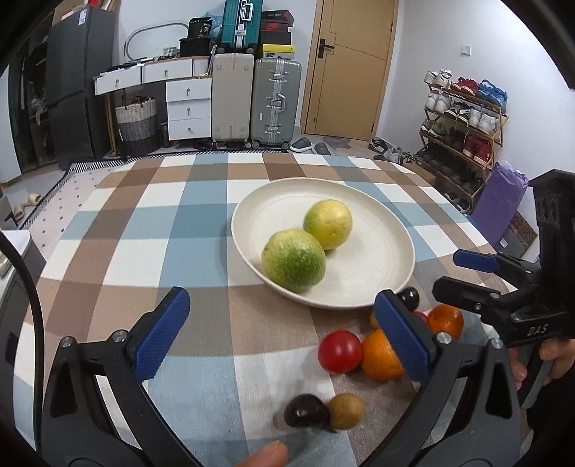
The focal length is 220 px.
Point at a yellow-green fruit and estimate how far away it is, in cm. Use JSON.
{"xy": [328, 223], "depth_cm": 23.3}
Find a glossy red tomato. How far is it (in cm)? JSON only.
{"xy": [340, 351], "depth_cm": 13.8}
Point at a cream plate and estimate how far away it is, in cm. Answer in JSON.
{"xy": [381, 273], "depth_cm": 22.9}
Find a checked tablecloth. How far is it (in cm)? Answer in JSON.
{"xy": [144, 230], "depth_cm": 25.3}
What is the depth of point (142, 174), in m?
0.371
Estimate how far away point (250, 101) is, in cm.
194.6
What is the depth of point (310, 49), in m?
2.026
